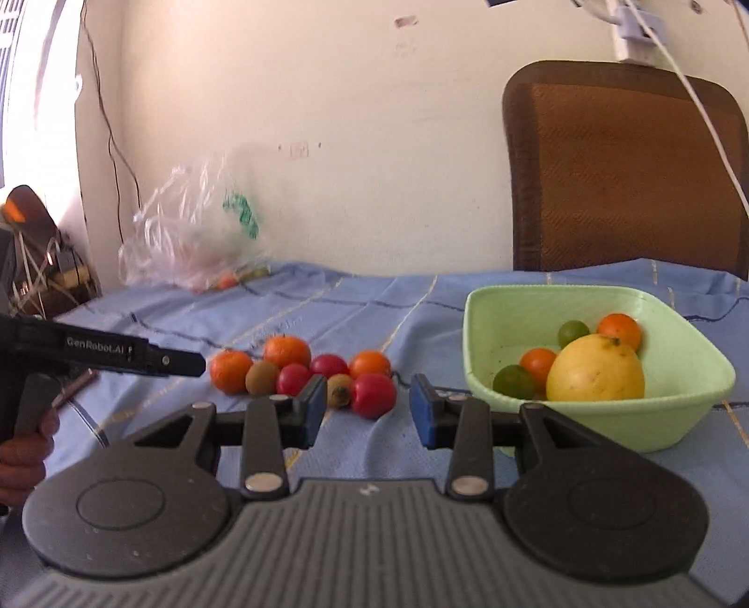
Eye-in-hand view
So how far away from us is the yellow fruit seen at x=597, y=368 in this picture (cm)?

15.7 cm

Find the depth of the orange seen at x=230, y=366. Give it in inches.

10.4 in

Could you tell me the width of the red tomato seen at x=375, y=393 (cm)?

2.9 cm

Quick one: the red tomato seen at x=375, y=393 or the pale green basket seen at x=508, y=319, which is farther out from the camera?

the pale green basket

